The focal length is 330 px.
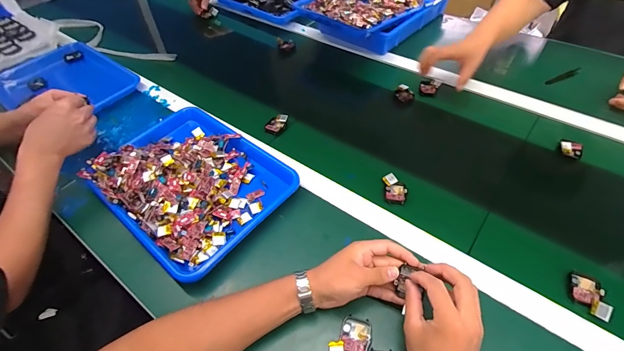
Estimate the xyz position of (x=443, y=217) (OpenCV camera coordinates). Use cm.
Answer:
(21.1, 6.8, 53.0)

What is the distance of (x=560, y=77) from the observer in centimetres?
74.0

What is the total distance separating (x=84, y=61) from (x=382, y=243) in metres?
0.949

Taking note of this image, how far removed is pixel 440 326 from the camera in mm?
335

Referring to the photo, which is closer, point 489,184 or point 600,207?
point 600,207

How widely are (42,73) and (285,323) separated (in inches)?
35.23

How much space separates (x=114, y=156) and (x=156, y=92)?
243 millimetres

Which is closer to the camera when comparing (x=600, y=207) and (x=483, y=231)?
(x=483, y=231)

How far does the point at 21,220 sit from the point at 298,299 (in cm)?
43.0

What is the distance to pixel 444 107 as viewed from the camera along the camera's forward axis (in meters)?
0.720

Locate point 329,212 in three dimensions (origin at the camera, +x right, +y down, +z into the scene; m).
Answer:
(0.028, 0.060, 0.538)

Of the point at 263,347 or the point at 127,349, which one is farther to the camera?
the point at 263,347

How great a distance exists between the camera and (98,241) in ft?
1.963

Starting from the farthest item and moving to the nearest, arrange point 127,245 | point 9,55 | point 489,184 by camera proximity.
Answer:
point 489,184, point 9,55, point 127,245

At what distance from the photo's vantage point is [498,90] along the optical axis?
0.695 m

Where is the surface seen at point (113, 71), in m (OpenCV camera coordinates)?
(-0.575, -0.301, 0.954)

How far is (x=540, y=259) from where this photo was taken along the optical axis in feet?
1.573

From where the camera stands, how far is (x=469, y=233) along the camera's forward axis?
1.684ft

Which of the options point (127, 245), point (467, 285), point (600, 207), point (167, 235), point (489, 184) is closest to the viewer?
point (467, 285)

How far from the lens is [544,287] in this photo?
17.99 inches

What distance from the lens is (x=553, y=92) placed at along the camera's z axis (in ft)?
2.356

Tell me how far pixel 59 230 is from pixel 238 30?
748 mm

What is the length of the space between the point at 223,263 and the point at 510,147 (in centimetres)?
107.3
